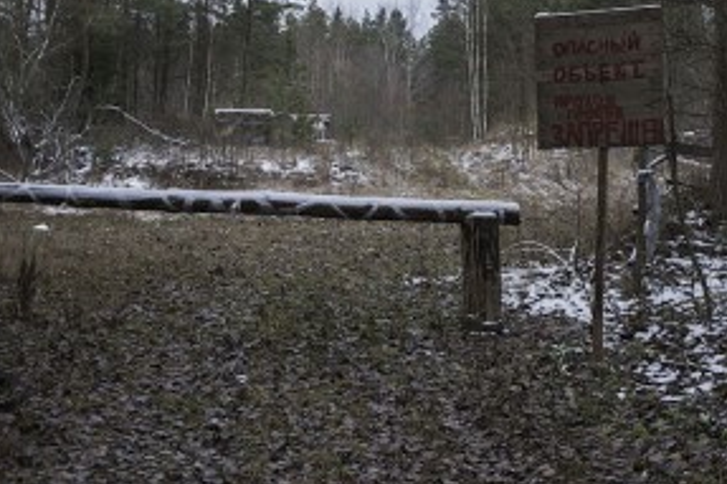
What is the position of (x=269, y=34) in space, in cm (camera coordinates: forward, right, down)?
(4172, -404, -920)

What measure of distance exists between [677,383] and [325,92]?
48743mm

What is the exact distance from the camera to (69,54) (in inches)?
1191

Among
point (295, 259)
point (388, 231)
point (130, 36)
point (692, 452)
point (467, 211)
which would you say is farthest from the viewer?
point (130, 36)

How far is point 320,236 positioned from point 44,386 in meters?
8.39

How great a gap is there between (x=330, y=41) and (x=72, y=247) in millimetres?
56536

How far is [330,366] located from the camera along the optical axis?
24.3 feet

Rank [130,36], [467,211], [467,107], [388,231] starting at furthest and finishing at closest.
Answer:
[467,107], [130,36], [388,231], [467,211]

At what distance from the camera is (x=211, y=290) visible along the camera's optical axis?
10139 millimetres

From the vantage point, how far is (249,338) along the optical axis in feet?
26.8

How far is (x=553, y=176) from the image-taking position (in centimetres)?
2145

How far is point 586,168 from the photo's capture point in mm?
19899

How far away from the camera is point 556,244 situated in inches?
480

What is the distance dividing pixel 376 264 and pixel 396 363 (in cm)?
460

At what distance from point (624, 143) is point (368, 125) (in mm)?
34759

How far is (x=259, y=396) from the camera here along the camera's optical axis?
6.69m

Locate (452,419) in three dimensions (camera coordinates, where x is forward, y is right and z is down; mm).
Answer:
(6220, 597, 1163)

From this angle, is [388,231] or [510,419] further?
[388,231]

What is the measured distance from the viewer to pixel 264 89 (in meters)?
36.0

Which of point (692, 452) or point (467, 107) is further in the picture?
point (467, 107)

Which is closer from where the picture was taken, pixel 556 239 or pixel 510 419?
pixel 510 419

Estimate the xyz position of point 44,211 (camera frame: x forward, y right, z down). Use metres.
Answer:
(18.48, -5.97, -0.60)

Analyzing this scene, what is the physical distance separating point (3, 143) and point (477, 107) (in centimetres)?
2015
